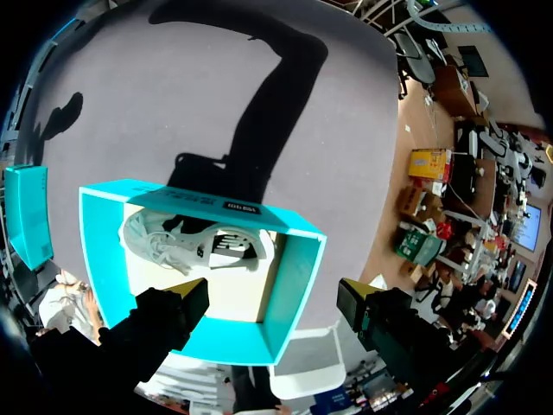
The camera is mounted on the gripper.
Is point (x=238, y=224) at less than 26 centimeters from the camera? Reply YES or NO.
YES.
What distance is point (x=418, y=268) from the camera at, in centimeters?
Roughly 139.4 centimeters from the viewpoint.
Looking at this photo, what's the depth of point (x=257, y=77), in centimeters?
Maybe 29.1 centimeters.
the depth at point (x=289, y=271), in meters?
Its depth is about 0.323 meters.
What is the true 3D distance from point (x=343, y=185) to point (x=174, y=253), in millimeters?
345 millimeters or so.
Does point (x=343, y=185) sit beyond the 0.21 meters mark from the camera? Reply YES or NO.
YES.
